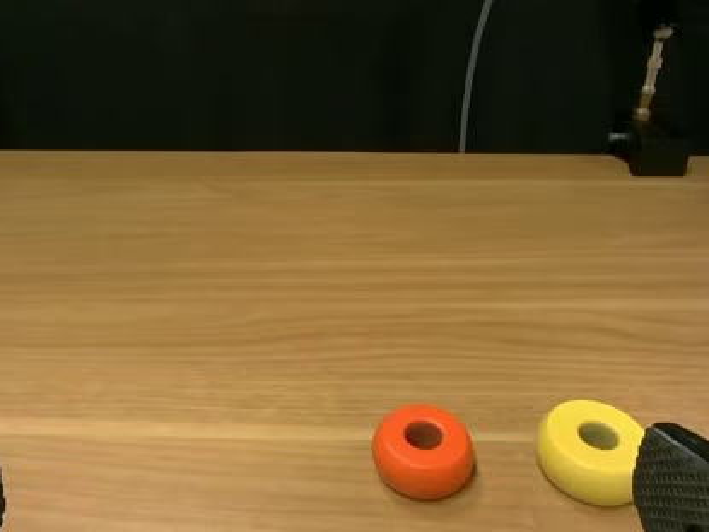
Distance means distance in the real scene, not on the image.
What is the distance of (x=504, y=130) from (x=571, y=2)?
13.7cm

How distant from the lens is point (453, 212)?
52.1 centimetres

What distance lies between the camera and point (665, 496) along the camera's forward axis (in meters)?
0.078

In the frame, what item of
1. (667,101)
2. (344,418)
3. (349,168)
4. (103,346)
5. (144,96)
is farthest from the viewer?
(667,101)

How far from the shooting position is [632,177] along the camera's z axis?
58.8 cm

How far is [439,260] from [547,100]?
31.1 cm

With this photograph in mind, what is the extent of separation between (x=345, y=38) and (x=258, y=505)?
483mm

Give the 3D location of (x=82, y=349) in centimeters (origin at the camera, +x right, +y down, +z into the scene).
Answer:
(-15.2, 4.7, 36.6)

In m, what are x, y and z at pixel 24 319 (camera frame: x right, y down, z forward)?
(-0.197, 0.032, 0.387)

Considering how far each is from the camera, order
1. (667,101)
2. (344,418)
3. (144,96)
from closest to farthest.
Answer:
1. (344,418)
2. (144,96)
3. (667,101)

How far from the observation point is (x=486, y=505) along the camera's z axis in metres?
0.289

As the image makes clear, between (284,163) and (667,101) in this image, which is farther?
(667,101)

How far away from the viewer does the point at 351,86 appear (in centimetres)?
66.6

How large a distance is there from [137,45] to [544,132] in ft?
1.385

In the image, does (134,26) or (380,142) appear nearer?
(134,26)

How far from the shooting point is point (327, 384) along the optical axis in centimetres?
35.0

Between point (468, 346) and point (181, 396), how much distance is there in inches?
6.23

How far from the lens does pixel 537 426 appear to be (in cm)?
33.0

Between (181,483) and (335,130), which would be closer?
(181,483)

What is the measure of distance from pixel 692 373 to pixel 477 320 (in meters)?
0.114

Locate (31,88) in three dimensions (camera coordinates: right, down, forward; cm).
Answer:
(-32.7, -18.0, 64.4)

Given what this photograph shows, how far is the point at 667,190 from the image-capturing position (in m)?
0.565

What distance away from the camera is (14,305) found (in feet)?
1.308
